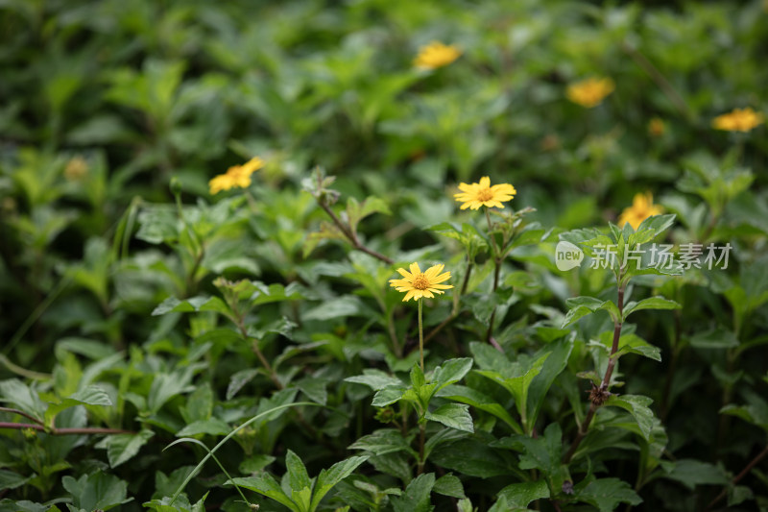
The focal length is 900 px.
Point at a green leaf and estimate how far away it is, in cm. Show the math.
Location: (479, 403)
Opposite edges: (445, 387), (521, 427)
Size in the image = sqrt((521 - 445)**2 + (427 - 387)**2) = 86 px
Actual size ~ 3.1 cm
Distance = focal length * actual size / size in the image = 900 * 3.1 / 86 = 32.4 cm
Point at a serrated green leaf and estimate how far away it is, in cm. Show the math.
Location: (124, 446)
Opposite edges: (107, 452), (154, 434)
Size in the image = sqrt((154 - 107)**2 + (452 - 434)**2) = 50 px
Actual size ~ 1.9 cm
Distance = focal length * actual size / size in the image = 900 * 1.9 / 50 = 34.2 cm
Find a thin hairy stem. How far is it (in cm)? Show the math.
Location: (607, 377)
Opposite edges: (566, 462), (622, 272)
Size in the image = sqrt((622 - 566)**2 + (462 - 272)**2) = 198 px
Actual size ~ 7.0 cm
Distance = focal length * actual size / size in the image = 900 * 7.0 / 198 = 31.8 cm
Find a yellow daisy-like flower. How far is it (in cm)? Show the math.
Location: (421, 281)
Opposite edges: (390, 285), (449, 278)
Size in the image = sqrt((449 - 390)**2 + (285 - 278)**2) = 59 px
Actual size ~ 2.1 cm
Distance = focal length * actual size / size in the image = 900 * 2.1 / 59 = 32.0 cm
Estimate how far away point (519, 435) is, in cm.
33.2
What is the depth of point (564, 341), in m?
0.342
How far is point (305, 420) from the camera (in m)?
0.360
